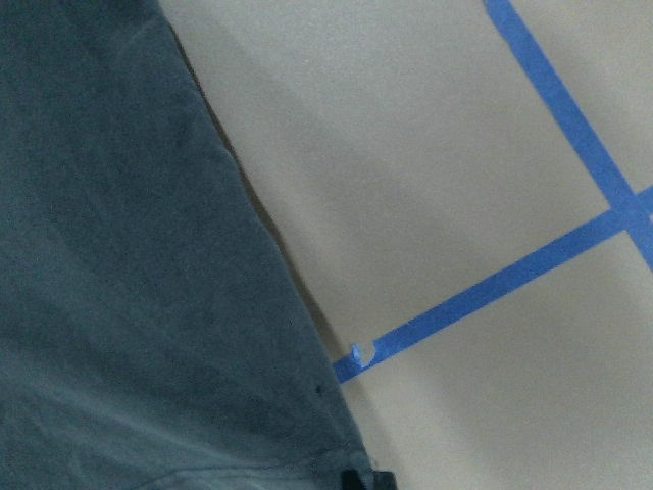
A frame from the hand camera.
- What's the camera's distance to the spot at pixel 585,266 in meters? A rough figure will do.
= 0.19
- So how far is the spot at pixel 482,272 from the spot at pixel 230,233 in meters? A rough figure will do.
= 0.11
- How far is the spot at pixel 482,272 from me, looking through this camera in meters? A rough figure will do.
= 0.20
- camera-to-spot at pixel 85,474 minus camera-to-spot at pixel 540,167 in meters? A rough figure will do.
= 0.03
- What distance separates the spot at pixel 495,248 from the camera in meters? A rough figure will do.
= 0.20
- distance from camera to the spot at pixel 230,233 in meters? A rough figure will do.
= 0.21
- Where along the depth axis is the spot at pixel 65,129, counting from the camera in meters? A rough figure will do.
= 0.22
